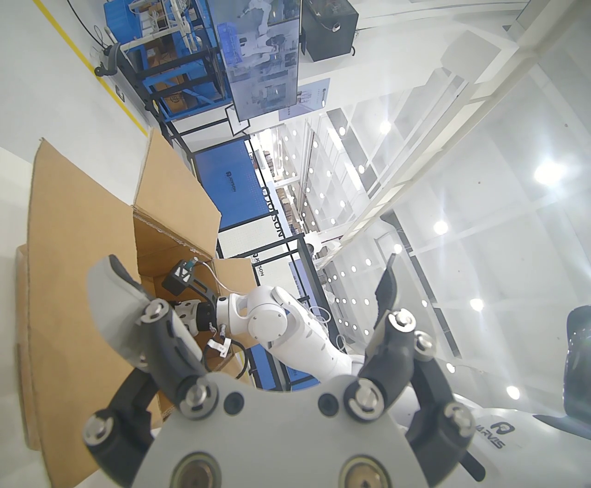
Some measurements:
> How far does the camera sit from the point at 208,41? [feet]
Roughly 7.4 feet from the viewpoint.
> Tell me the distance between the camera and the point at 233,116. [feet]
Estimated at 10.3 feet.
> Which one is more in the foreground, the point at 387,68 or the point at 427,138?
The point at 387,68, by the look of it.
